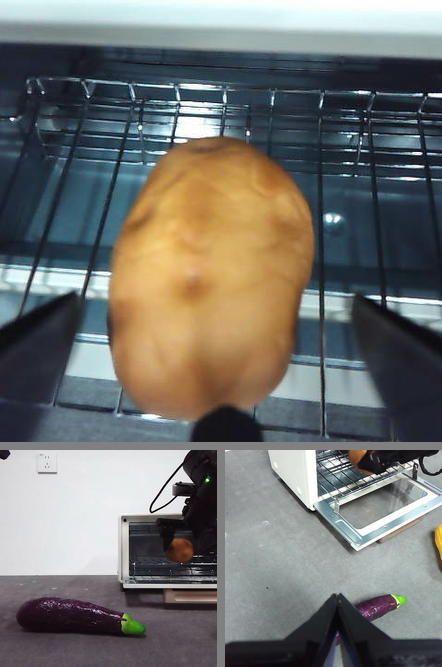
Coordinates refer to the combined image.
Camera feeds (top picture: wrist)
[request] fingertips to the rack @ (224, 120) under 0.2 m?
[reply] yes
